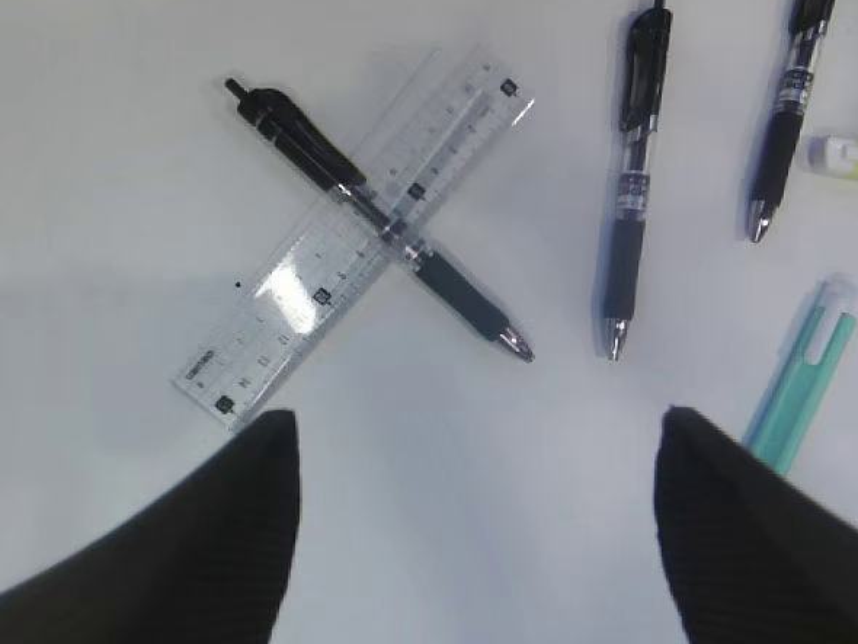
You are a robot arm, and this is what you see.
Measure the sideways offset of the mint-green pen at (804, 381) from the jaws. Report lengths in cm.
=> 12.9 cm right
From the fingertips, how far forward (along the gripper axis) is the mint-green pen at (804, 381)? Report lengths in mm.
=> roughly 147 mm
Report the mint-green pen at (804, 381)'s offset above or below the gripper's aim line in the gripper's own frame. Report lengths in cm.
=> 6.9 cm down
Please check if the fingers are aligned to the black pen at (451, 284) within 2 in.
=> yes
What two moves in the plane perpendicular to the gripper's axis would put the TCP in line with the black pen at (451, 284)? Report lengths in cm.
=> 0.9 cm left, 2.5 cm down
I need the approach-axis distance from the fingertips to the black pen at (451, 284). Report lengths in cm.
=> roughly 14.0 cm
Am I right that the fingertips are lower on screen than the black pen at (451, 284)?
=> yes
